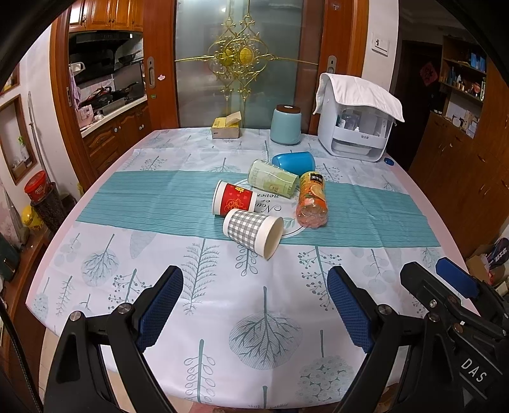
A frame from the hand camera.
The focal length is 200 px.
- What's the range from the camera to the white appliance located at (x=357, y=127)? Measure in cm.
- Roughly 55 cm from the viewpoint.
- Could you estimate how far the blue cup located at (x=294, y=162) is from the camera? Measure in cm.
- 48 cm from the camera.
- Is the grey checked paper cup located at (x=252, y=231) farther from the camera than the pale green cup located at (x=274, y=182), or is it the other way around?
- The pale green cup is the farther one.
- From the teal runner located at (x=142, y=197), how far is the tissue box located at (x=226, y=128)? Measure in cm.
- Estimated: 40 cm.
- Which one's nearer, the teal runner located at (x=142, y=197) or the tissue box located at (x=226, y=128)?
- Pretty sure it's the teal runner.
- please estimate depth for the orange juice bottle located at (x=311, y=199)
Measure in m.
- Maybe 0.36 m.
